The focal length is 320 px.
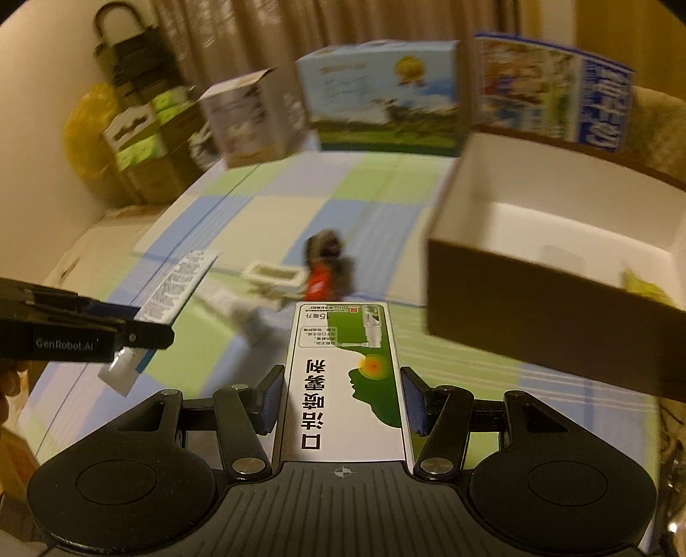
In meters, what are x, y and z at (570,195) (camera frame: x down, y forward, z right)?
(-0.135, 0.332, 0.305)

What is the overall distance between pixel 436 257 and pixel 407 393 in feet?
0.431

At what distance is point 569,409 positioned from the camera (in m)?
0.216

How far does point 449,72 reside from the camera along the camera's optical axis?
0.389 metres

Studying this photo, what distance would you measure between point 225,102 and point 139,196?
1.033 metres

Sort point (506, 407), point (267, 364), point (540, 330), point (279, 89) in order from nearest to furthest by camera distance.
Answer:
point (506, 407), point (540, 330), point (267, 364), point (279, 89)

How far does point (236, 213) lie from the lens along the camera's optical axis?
512 mm

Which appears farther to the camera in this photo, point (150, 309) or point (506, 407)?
point (150, 309)

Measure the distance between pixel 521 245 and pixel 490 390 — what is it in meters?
0.198

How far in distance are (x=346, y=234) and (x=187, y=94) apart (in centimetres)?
138.6

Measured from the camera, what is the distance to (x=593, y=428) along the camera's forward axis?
0.648ft

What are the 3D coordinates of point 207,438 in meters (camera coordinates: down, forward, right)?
(0.122, 0.241, -0.116)

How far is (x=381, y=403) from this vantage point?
4.70 inches

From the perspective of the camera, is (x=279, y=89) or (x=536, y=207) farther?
(x=279, y=89)

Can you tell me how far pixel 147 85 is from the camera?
1299 mm

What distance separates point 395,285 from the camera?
348 millimetres

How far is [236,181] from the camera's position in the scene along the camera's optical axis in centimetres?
59.1

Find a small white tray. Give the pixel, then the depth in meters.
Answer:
(274, 274), 0.370 meters
